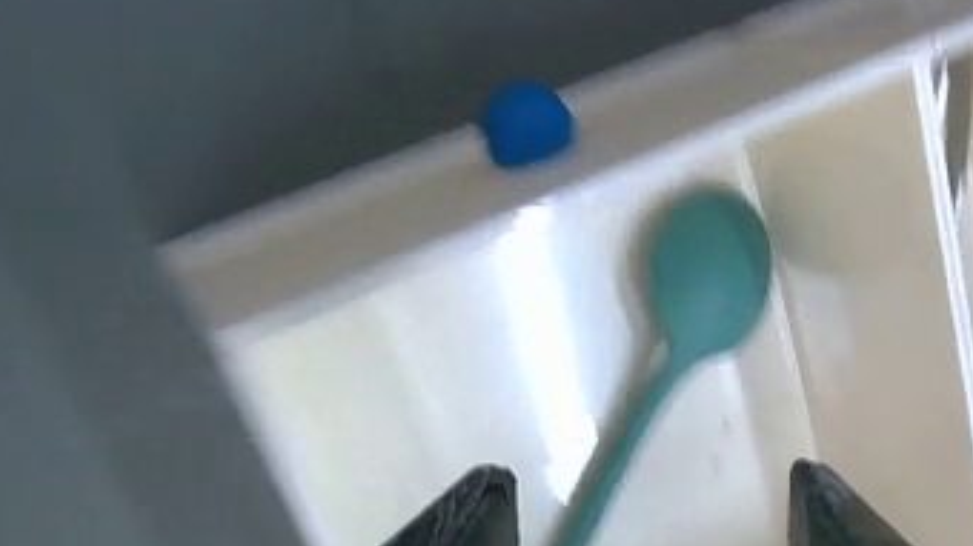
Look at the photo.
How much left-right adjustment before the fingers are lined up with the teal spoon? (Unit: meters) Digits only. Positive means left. -0.016
